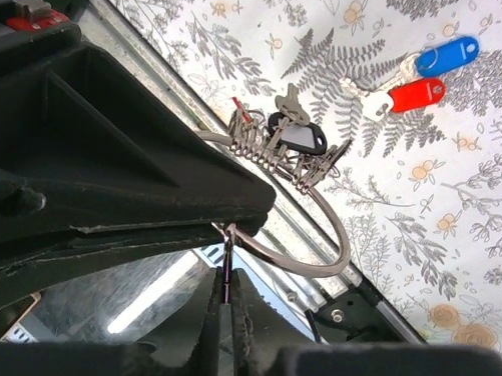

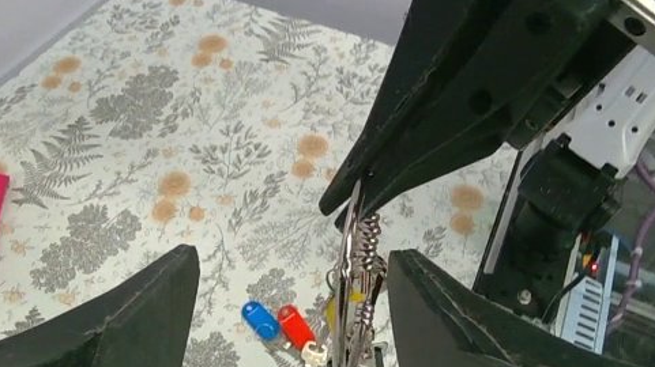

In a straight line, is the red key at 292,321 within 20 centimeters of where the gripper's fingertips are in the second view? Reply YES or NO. NO.
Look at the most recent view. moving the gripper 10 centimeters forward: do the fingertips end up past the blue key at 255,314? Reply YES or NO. NO.
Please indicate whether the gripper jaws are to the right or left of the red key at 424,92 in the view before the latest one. left
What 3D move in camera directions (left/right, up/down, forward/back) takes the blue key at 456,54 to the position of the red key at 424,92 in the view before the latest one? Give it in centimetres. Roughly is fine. 2 left, 3 down, 1 forward
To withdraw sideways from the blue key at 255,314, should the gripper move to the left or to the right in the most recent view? right
